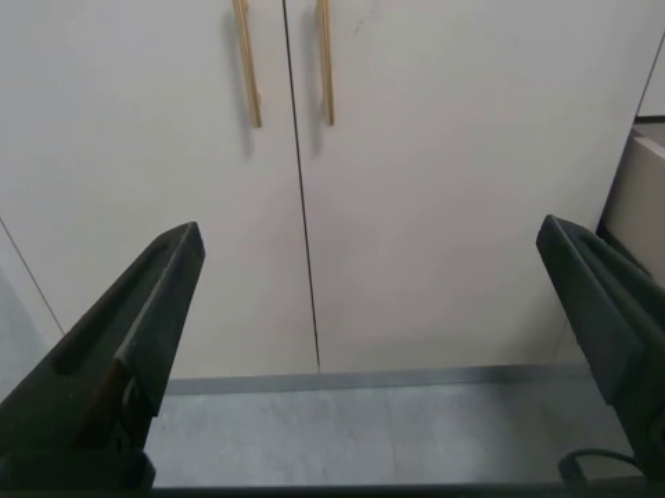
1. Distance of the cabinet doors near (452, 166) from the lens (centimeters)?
50.0 cm.
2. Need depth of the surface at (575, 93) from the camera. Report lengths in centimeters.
45.6 cm.
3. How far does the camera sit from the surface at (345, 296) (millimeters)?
608 mm.
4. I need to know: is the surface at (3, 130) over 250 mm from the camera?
Yep.
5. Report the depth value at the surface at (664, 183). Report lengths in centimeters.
45.7 cm.
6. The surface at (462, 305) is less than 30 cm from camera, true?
Nope.
